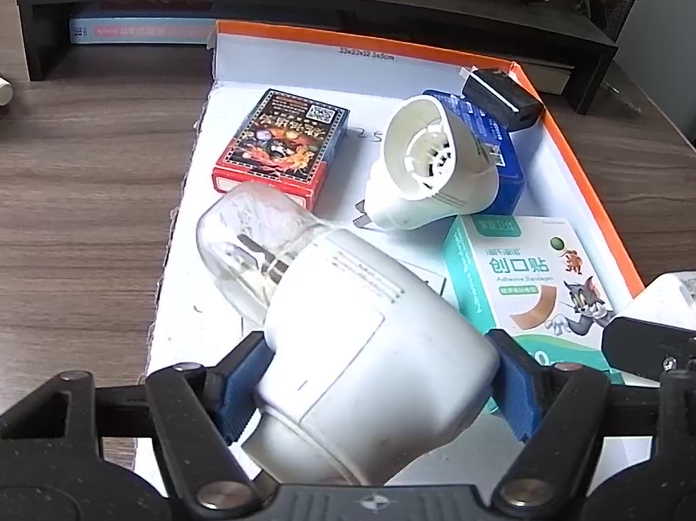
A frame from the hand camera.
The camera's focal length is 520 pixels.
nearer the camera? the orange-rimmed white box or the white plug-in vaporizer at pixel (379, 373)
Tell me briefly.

The white plug-in vaporizer is closer.

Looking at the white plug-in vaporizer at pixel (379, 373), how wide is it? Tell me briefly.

Just about 48 millimeters.

